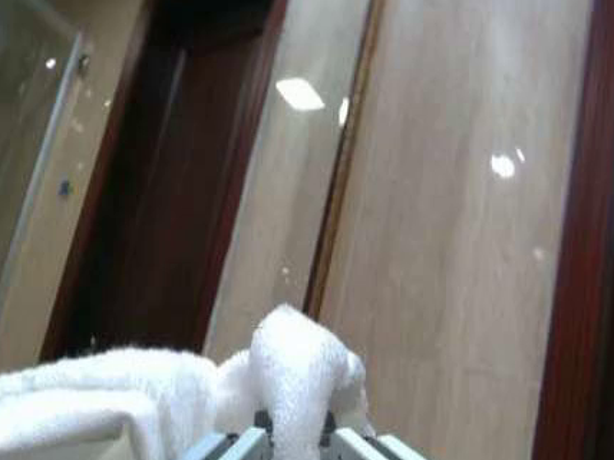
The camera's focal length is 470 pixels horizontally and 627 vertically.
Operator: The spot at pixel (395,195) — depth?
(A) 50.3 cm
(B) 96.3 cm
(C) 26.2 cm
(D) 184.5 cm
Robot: (B)
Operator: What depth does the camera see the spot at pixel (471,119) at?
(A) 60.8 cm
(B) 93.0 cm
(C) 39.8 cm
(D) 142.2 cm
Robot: (B)
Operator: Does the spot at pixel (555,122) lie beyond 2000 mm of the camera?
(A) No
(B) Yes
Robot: (A)
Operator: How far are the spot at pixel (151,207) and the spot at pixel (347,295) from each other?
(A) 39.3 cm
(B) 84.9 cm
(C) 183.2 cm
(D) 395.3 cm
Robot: (B)
